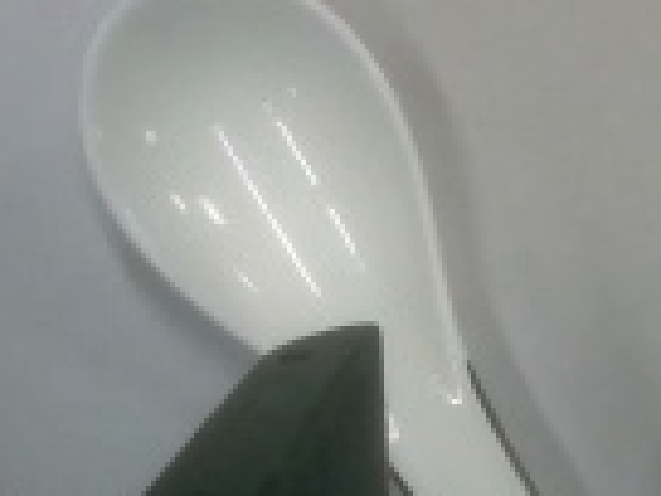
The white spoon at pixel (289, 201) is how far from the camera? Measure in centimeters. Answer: 15.7 cm
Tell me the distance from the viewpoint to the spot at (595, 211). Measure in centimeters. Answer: 16.1 cm
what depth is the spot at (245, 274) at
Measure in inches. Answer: 6.1 in
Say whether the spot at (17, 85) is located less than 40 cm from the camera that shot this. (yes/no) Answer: Yes
